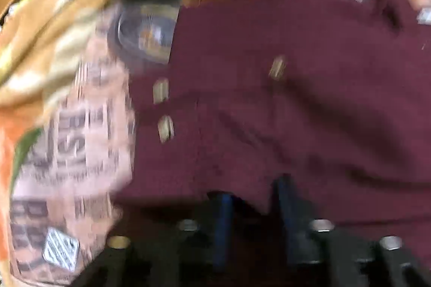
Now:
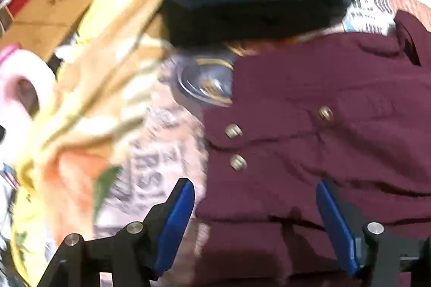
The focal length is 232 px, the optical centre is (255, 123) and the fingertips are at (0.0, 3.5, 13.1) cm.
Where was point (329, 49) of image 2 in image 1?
[294, 3]
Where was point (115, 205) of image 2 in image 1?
[30, 173]
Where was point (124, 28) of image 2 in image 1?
out of view
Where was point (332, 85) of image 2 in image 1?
[290, 40]
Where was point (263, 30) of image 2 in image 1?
out of view
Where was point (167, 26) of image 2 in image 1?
out of view
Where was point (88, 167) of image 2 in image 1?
[13, 129]
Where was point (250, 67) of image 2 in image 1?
[196, 17]
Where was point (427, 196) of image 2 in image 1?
[410, 187]
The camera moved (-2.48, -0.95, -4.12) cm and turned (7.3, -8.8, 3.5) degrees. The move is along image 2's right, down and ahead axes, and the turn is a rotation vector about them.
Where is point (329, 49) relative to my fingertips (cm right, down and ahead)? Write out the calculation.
Match in image 1: (294, 3)
Lens distortion: too large to triangulate
Estimated depth ≈ 25.9 cm
Right of the camera ≈ 8.9 cm
Down from the camera ≈ -9.0 cm
From the fingertips = (right, down, depth) − fingertips = (8.9, -9.0, 25.9) − (0.0, 3.5, 13.1) = (8.9, -12.5, 12.8) cm
Would the fingertips close on that exact spot? no
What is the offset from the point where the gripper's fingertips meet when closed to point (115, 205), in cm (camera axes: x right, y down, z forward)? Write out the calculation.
Match in image 1: (30, 173)
Lens distortion: too large to triangulate
Estimated depth ≈ 17.4 cm
Right of the camera ≈ -12.8 cm
Down from the camera ≈ 7.5 cm
From the fingertips = (right, down, depth) − fingertips = (-12.8, 7.5, 17.4) − (0.0, 3.5, 13.1) = (-12.8, 4.0, 4.3) cm
Would the fingertips close on that exact spot? no
